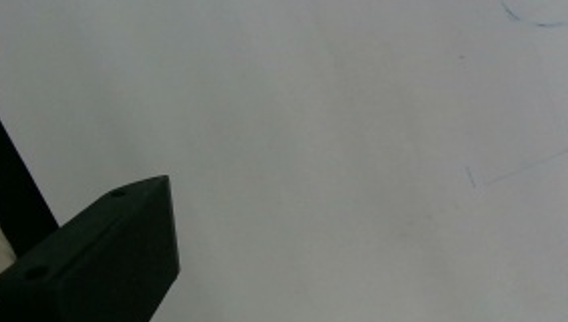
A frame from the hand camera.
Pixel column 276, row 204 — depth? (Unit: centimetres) 33.7
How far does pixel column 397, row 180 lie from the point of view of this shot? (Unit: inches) 12.8
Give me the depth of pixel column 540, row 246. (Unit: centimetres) 32.3
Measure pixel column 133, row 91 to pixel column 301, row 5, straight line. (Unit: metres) 0.137
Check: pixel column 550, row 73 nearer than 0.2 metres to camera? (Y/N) N.
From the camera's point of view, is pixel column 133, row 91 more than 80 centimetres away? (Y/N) N.
